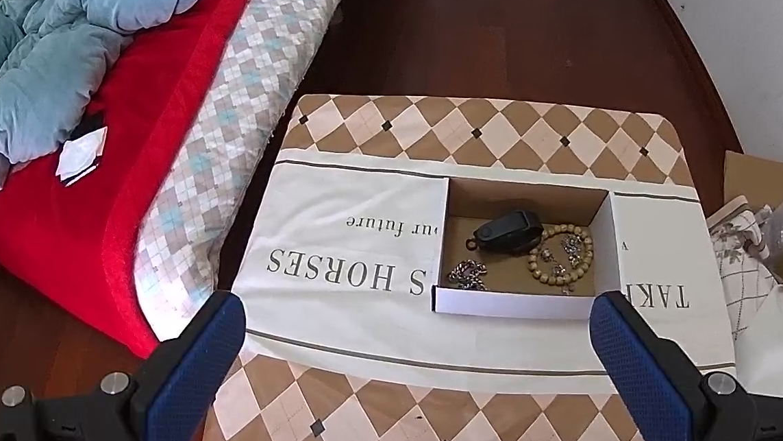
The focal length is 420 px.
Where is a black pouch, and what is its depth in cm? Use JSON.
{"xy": [507, 232], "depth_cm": 41.1}
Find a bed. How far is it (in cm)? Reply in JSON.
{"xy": [194, 62], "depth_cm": 59.3}
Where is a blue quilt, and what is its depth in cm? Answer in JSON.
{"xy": [70, 28], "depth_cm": 57.8}
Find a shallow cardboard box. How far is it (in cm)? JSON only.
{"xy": [512, 304], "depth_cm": 36.9}
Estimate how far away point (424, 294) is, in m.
0.424
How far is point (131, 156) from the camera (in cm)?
48.1
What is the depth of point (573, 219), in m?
0.455
